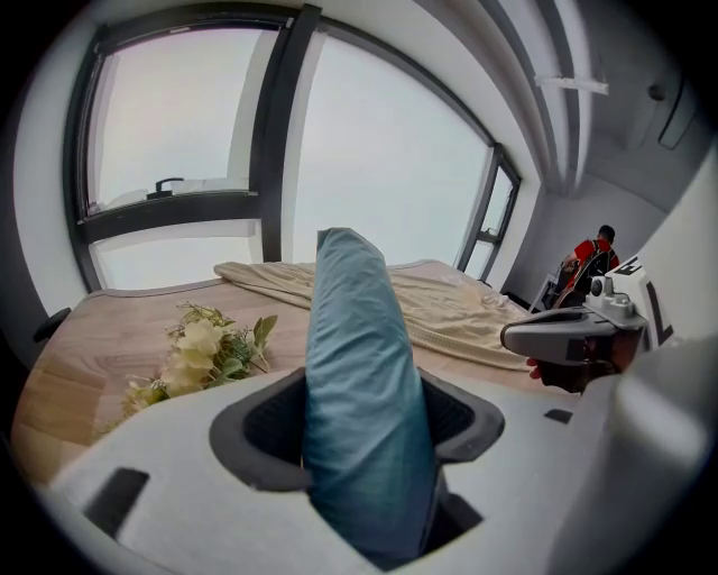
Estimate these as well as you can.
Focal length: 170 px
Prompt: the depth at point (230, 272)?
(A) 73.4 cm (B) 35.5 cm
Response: (B)

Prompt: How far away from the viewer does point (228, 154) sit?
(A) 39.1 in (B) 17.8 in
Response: (B)

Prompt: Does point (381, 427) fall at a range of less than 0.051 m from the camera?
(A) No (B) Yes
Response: (A)

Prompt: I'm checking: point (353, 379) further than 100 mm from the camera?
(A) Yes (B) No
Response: (B)

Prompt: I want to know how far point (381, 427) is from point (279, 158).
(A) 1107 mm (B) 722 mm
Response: (B)

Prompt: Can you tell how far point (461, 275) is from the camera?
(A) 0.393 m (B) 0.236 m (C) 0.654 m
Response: (C)

